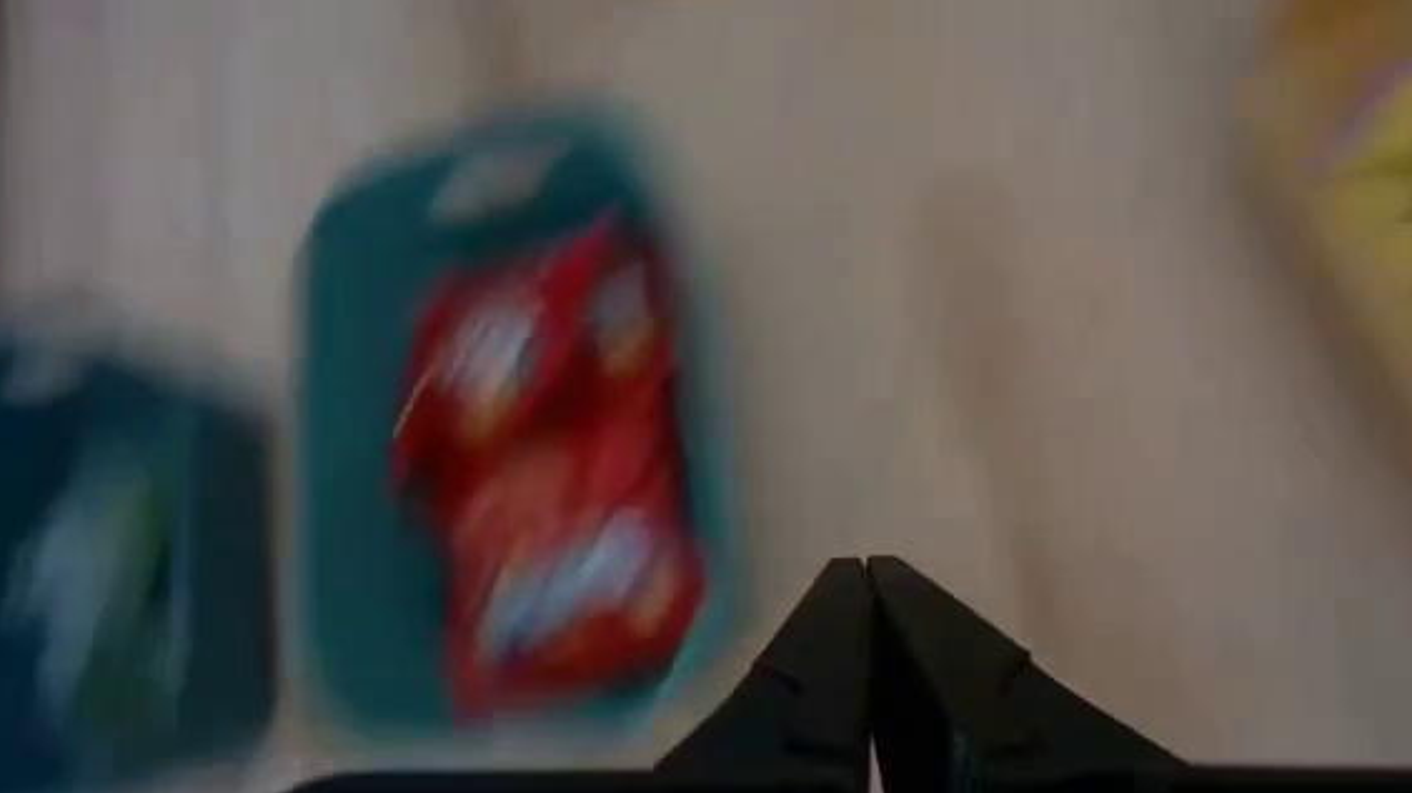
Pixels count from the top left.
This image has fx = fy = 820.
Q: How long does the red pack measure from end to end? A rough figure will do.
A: around 11 cm
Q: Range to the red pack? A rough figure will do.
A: around 20 cm
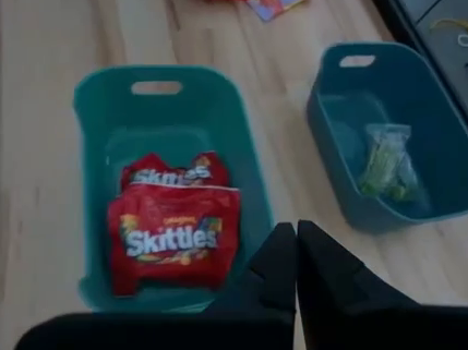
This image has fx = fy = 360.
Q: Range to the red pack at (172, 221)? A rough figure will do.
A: around 22 cm
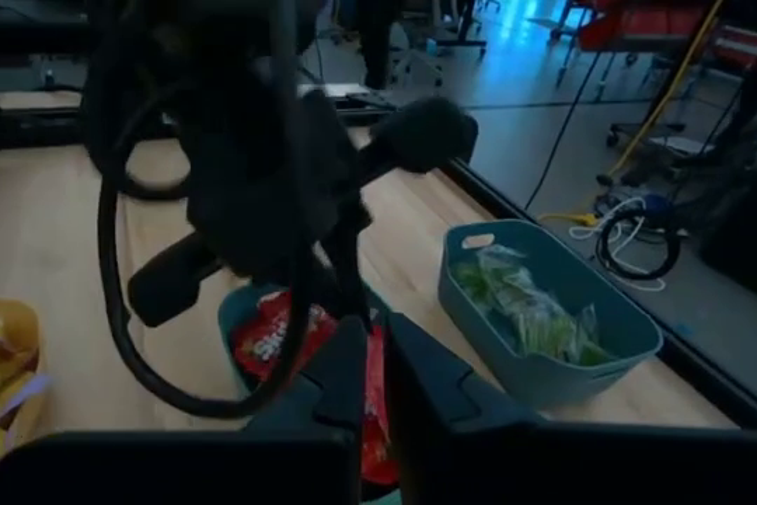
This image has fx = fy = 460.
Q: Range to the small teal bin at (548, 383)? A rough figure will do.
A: around 29 cm
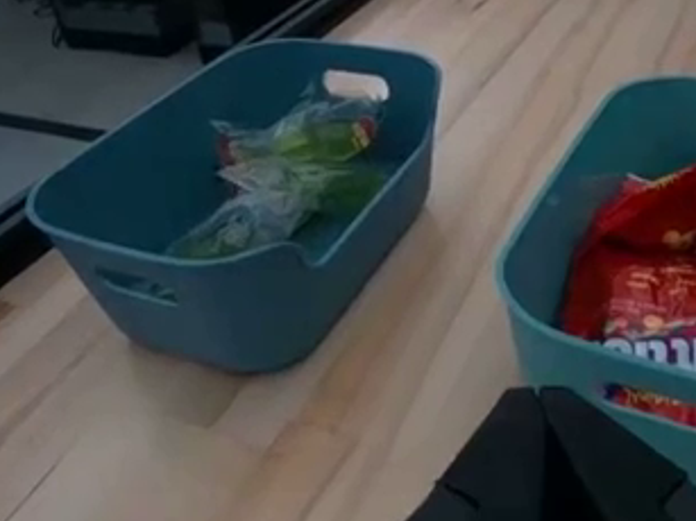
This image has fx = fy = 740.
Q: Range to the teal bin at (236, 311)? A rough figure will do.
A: around 23 cm
